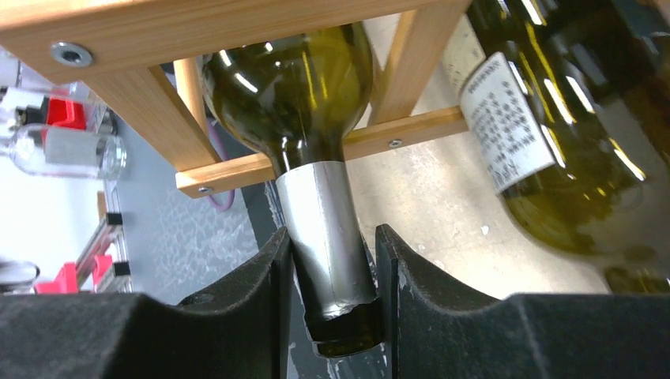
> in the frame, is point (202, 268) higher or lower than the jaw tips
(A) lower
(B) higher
(A)
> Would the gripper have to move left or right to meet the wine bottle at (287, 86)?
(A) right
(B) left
(B)
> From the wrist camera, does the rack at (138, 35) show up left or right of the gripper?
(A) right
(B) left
(B)
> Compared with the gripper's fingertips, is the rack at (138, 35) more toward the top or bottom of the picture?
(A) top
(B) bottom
(A)
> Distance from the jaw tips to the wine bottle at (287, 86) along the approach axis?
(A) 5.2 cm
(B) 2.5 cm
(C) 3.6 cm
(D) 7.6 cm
(B)
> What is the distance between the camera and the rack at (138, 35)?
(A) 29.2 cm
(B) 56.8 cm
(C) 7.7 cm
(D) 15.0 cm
(C)
